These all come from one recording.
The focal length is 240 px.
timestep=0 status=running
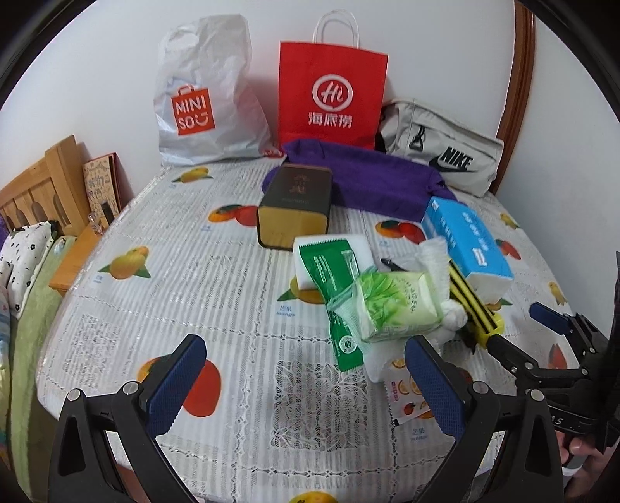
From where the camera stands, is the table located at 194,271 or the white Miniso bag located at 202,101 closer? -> the table
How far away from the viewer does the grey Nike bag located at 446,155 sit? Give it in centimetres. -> 43.9 cm
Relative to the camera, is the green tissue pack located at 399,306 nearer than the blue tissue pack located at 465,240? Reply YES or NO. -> YES
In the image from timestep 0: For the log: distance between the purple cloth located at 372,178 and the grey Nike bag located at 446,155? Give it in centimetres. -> 21.0 cm
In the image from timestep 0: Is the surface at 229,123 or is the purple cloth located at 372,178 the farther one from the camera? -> the purple cloth located at 372,178
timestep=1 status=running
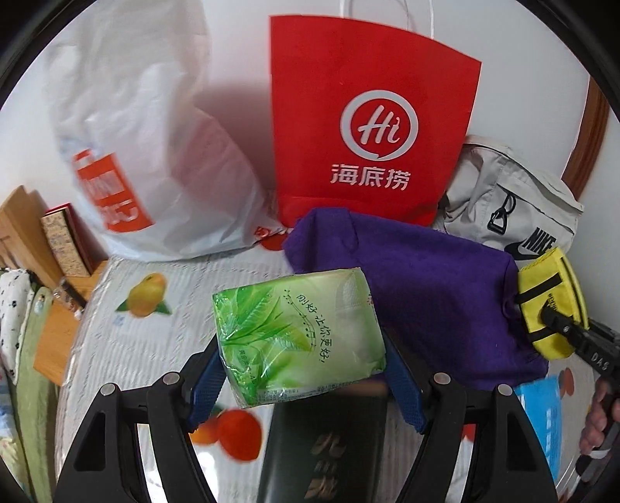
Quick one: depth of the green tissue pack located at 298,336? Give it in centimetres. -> 9.3 cm
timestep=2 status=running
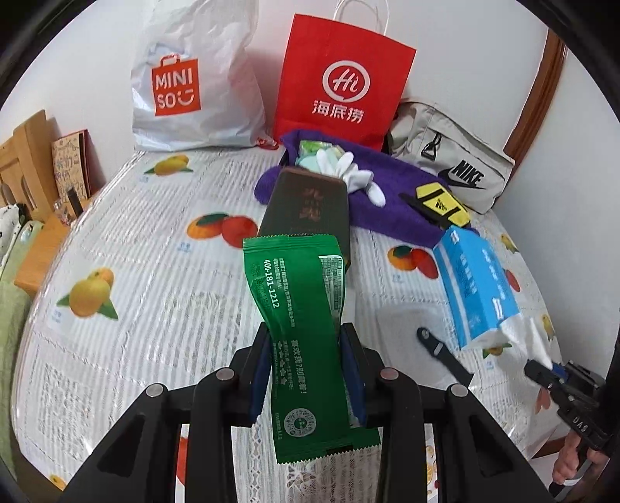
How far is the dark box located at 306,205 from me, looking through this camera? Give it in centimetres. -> 21.5 cm
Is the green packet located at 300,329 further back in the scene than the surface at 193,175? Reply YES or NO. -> NO
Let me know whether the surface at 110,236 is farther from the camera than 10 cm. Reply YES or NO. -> YES
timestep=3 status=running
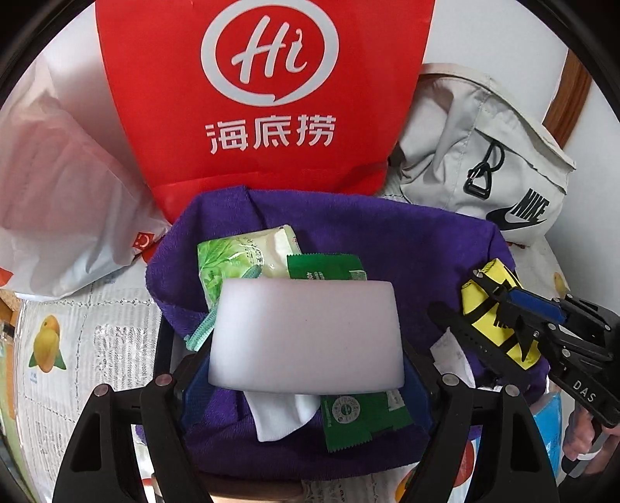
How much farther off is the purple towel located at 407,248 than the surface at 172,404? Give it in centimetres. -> 15.6 cm
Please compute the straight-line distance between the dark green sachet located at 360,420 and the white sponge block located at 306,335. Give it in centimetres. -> 6.9 cm
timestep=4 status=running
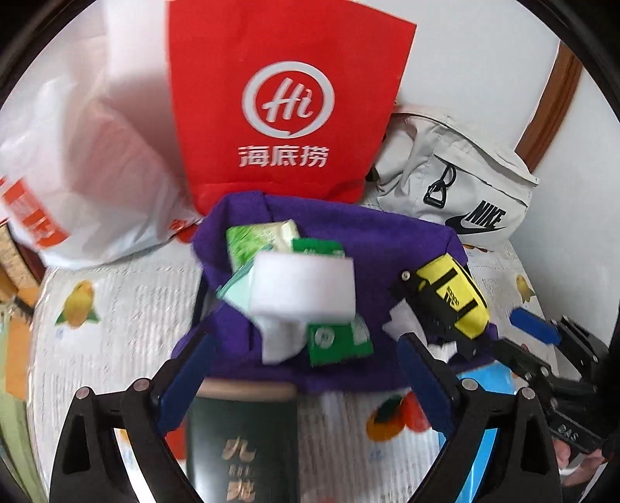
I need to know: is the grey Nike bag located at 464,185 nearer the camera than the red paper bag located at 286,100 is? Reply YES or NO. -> NO
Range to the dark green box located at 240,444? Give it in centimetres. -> 11.9 cm
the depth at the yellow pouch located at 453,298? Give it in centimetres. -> 24.9 cm
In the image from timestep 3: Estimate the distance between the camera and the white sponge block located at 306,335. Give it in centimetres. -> 9.3 cm
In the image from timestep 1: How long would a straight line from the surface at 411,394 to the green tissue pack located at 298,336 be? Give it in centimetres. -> 4.9 cm
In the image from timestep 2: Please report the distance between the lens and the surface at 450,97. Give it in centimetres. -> 41.3 cm
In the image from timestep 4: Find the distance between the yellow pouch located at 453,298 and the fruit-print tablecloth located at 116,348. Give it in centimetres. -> 39.1 cm
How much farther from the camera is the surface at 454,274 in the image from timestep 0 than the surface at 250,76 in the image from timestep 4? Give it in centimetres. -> 4.3 cm
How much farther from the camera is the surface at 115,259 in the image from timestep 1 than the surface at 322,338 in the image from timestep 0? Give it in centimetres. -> 6.7 cm
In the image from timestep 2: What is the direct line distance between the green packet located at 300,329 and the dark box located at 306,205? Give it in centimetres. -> 13.6 cm
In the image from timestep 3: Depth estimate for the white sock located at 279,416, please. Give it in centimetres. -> 11.5 cm
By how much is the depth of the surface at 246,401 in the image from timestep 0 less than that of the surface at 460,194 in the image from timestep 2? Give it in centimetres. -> 27.8 cm
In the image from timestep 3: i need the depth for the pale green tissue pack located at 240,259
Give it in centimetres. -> 15.6 cm
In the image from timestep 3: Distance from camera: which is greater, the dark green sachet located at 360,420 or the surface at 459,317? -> the surface at 459,317
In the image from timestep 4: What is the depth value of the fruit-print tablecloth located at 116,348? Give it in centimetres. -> 18.3 cm
